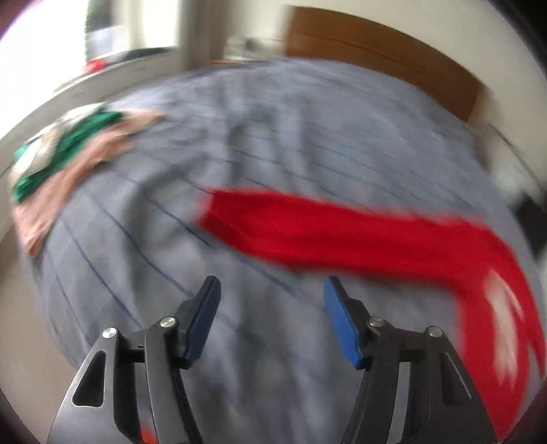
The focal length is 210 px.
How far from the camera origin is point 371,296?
0.579 feet

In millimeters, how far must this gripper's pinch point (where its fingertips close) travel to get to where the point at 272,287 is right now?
46

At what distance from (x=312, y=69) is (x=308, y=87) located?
57.6 centimetres

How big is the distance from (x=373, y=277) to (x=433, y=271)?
0.097 metres

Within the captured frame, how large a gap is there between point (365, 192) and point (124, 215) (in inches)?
12.16

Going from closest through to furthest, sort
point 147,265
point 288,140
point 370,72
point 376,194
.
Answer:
1. point 147,265
2. point 376,194
3. point 288,140
4. point 370,72

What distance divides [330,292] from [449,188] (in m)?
0.488

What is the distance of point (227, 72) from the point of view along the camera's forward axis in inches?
23.70

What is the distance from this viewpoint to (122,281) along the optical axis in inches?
5.80

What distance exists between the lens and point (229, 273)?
17.5 centimetres

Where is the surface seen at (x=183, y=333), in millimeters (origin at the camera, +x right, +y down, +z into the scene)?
(-33, 41, 67)

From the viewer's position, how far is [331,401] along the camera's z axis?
0.386 ft

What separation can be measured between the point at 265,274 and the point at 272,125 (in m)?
0.299

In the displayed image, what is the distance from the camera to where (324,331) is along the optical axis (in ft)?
0.507

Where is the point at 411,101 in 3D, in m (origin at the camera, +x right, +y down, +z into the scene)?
(0.833, -0.737, 0.881)

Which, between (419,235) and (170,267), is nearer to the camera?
(170,267)

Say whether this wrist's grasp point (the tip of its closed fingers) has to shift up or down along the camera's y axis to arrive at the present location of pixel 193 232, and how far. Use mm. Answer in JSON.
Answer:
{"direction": "up", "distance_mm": 28}

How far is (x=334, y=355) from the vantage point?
143 mm

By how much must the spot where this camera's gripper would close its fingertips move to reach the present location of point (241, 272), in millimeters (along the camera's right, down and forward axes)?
(-25, 5, 47)

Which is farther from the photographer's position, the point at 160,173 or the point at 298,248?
the point at 160,173

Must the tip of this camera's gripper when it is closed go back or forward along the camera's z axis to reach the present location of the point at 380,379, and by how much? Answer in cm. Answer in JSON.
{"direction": "back", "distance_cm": 8.5}

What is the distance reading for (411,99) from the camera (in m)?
0.888

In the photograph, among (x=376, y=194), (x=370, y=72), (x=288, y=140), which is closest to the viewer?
(x=376, y=194)

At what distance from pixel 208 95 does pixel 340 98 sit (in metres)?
0.482

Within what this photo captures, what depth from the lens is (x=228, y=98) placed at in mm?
434

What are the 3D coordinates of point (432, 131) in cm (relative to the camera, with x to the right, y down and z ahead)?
(78.3, -45.7, 71.8)

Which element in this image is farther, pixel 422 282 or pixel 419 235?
pixel 419 235
